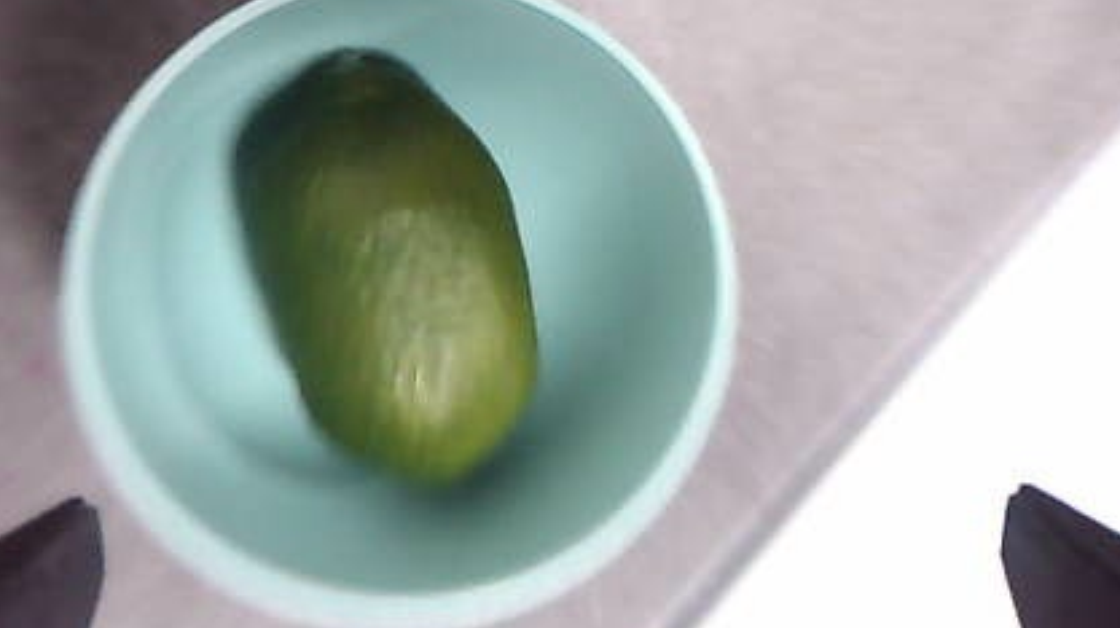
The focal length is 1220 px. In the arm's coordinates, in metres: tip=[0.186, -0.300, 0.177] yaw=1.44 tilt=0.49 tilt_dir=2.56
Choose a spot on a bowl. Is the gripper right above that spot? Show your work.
Bowl: at (138, 393)
Going straight down, the gripper lands at: (432, 432)
Offset right in the image ≈ -0.054 m
Offset up in the image ≈ 0.009 m
Image right, in the arm's axes = (cos(yaw), sin(yaw)) = (cos(1.44), sin(1.44)) = (0.130, 0.991)
Image up, in the arm's axes = (-sin(yaw), cos(yaw)) = (-0.991, 0.130)
Move = offset right · image right + offset up · image up = -0.054 · (0.130, 0.991) + 0.009 · (-0.991, 0.130) = (-0.016, -0.052) m
New position = tip + move = (0.186, -0.300) + (-0.016, -0.052) = (0.170, -0.352) m
Length of the move = √((-0.016)² + (-0.052)²) = 0.054 m
Lined up (within 0.02 m)? 0.054 ≥ 0.02, so no
